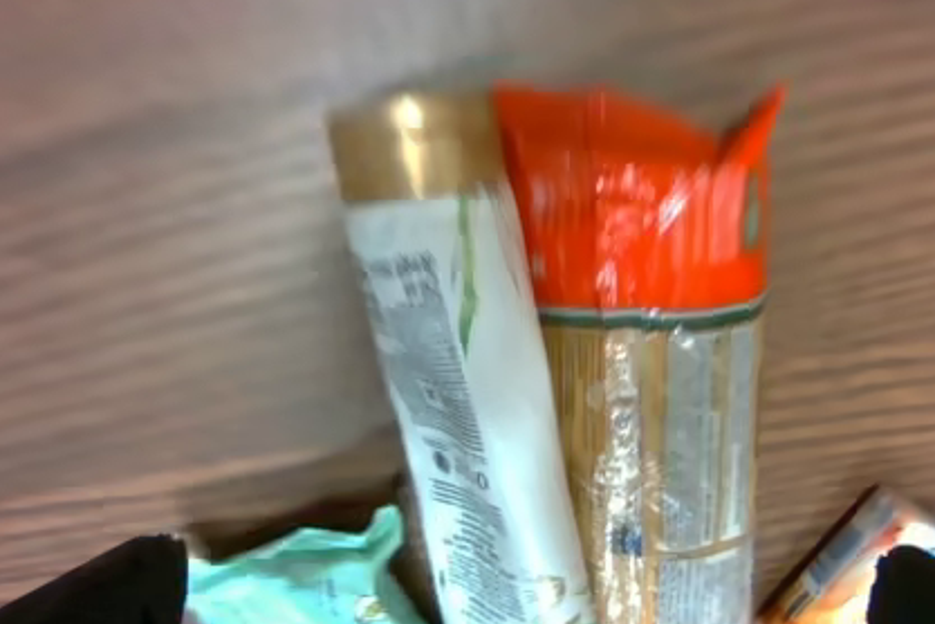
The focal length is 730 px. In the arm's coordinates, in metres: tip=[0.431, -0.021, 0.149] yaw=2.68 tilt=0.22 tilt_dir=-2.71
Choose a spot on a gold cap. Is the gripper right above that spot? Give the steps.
Gold cap: at (415, 140)
Where the gripper would land: (473, 341)
Offset right in the image ≈ -0.014 m
Offset up in the image ≈ 0.053 m
Image right, in the arm's axes = (cos(yaw), sin(yaw)) = (cos(2.68), sin(2.68)) = (-0.895, 0.445)
Image up, in the arm's axes = (-sin(yaw), cos(yaw)) = (-0.445, -0.895)
Move = offset right × image right + offset up × image up = -0.014 × (-0.895, 0.445) + 0.053 × (-0.445, -0.895) = (-0.011, -0.054) m
Goal = tip + move = (0.431, -0.021) + (-0.011, -0.054) = (0.420, -0.075) m
Distance to move = √((-0.011)² + (-0.054)²) = 0.055 m
Lined up (within 0.02 m)? 0.055 ≥ 0.02, so no
